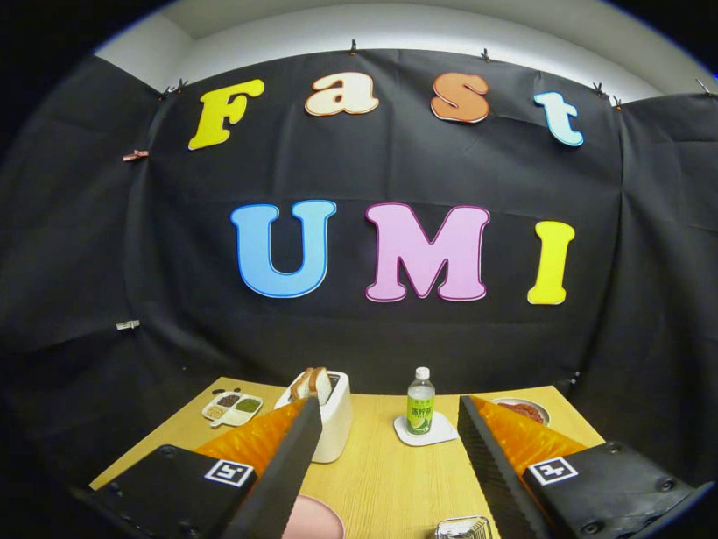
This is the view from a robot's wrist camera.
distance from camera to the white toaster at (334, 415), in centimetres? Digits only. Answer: 49.1
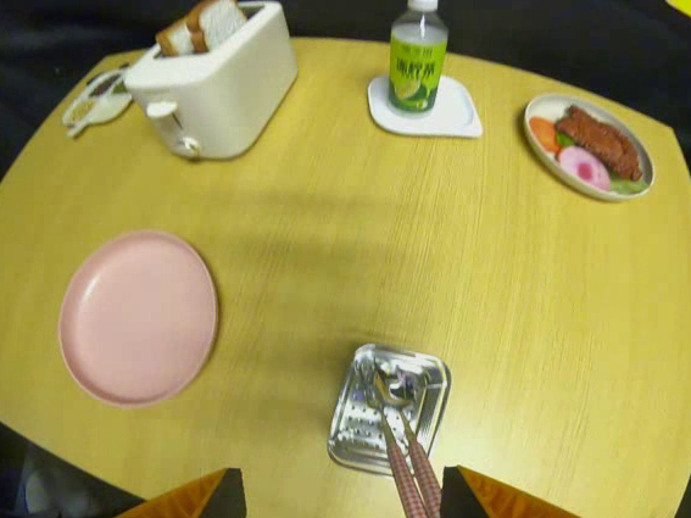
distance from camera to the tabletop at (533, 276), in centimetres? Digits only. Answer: 39.0
